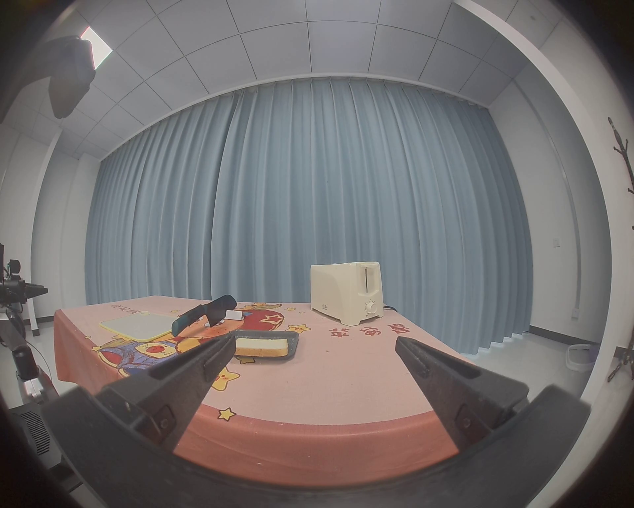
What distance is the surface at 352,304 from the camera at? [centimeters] 40.2 centimeters
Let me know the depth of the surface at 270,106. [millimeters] 1169 millimeters
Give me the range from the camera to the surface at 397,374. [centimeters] 19.4 centimeters
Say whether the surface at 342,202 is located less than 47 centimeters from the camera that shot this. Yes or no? No
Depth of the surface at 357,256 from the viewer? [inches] 42.5 inches
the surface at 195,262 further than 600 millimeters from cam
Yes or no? Yes
